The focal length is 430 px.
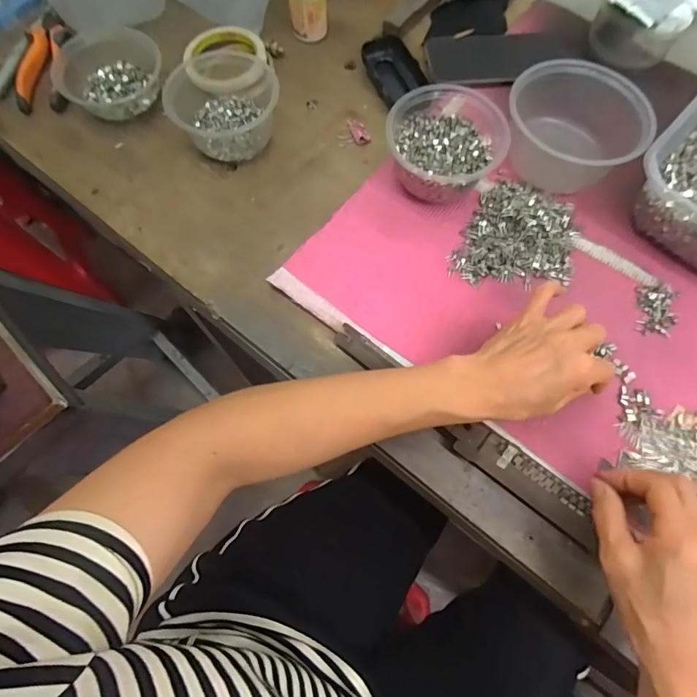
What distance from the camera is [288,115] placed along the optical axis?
505 millimetres

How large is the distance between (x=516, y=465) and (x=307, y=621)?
1.009 ft

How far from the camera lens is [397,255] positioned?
0.44 metres

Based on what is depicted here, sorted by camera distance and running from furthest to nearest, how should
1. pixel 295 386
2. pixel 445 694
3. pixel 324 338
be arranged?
pixel 445 694 → pixel 324 338 → pixel 295 386

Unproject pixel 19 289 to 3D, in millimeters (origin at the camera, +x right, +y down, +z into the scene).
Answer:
(-475, -85, 623)

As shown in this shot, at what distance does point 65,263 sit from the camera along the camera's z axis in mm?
974

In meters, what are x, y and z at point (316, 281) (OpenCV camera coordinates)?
(-0.031, -0.065, 0.422)

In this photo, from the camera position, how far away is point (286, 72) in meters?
0.53

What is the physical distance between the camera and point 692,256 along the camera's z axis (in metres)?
0.41

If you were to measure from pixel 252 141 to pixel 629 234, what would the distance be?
41.1 cm

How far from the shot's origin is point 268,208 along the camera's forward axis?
18.36 inches

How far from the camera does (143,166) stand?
484 millimetres

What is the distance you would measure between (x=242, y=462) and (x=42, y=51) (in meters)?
0.56

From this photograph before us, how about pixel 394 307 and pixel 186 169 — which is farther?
pixel 186 169

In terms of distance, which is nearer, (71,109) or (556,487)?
(556,487)

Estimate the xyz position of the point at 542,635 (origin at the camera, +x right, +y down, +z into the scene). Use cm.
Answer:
(21.2, 31.5, 47.3)

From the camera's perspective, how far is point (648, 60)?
49.6cm

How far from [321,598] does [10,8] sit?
82.5 cm

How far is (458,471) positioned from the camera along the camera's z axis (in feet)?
1.24

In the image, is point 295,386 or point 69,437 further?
point 69,437

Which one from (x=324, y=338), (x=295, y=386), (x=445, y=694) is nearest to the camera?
(x=295, y=386)

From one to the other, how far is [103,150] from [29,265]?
548mm

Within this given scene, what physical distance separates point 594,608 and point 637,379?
0.650ft
